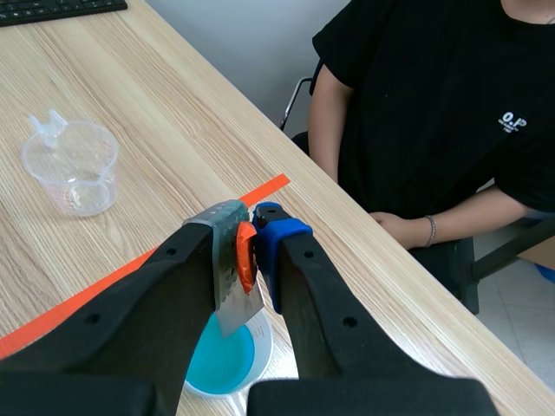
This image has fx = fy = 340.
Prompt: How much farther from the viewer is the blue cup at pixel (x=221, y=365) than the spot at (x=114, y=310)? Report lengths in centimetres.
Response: Looks like 29.2 centimetres.

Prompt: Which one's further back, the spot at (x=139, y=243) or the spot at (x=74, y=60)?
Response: The spot at (x=74, y=60) is the farther one.

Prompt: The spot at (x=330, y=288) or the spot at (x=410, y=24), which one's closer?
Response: That would be the spot at (x=330, y=288).

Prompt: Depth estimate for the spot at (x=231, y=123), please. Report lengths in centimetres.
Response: I'd say 57.4 centimetres.

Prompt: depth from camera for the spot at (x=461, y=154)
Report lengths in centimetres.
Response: 60.4 centimetres from the camera.

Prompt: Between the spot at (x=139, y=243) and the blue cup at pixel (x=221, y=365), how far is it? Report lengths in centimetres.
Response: Close to 17.9 centimetres.

